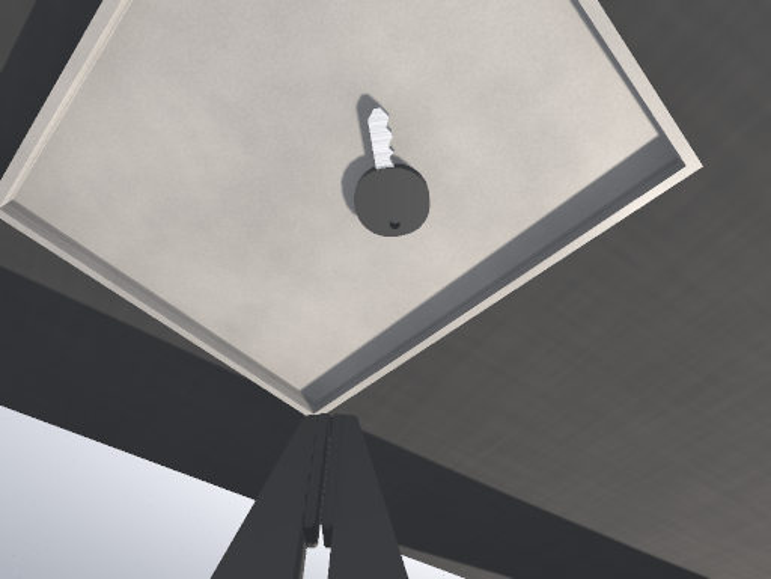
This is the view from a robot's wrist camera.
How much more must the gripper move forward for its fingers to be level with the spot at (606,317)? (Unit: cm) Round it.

Around 9 centimetres forward.

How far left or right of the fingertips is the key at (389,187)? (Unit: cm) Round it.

Roughly 1 centimetre right for the key at (389,187).

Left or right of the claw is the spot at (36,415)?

Left, no doubt.

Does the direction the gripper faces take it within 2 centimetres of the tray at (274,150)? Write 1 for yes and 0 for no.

0

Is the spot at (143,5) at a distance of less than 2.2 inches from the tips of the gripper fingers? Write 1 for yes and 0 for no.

0

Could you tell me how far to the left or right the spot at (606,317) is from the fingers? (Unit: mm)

Estimate: 97 millimetres right.

